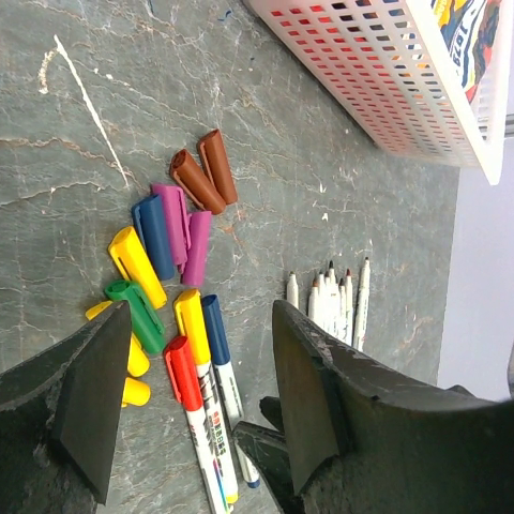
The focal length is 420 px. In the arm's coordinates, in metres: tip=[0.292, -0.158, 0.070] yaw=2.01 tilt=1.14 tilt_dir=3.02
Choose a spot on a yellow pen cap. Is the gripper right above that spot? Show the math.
Yellow pen cap: at (127, 252)
Where the gripper would land: (101, 299)
Gap right in the picture ≈ 0.007 m
Gap up in the picture ≈ 0.021 m
Picture right, in the arm's axes = (cos(yaw), sin(yaw)) = (cos(2.01), sin(2.01)) = (-0.425, 0.905)
Picture up, in the arm's axes = (-sin(yaw), cos(yaw)) = (-0.905, -0.425)
Move = gap right · picture right + gap up · picture up = 0.007 · (-0.425, 0.905) + 0.021 · (-0.905, -0.425) = (-0.022, -0.003) m
Goal = tip + move = (0.292, -0.158) + (-0.022, -0.003) = (0.270, -0.161) m
Distance to move = √((-0.022)² + (-0.003)²) = 0.022 m
Lined up (within 0.02 m)? 0.022 ≥ 0.02, so no
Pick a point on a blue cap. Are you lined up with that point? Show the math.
Blue cap: at (211, 302)
Where the gripper would land: (101, 299)
Gap right in the picture ≈ 0.065 m
Gap up in the picture ≈ -0.006 m
Picture right, in the arm's axes = (cos(yaw), sin(yaw)) = (cos(2.01), sin(2.01)) = (-0.425, 0.905)
Picture up, in the arm's axes = (-sin(yaw), cos(yaw)) = (-0.905, -0.425)
Move = gap right · picture right + gap up · picture up = 0.065 · (-0.425, 0.905) + (-0.006) · (-0.905, -0.425) = (-0.022, 0.061) m
Goal = tip + move = (0.292, -0.158) + (-0.022, 0.061) = (0.270, -0.097) m
Distance to move = √((-0.022)² + 0.061²) = 0.065 m
Lined up (within 0.02 m)? 0.065 ≥ 0.02, so no
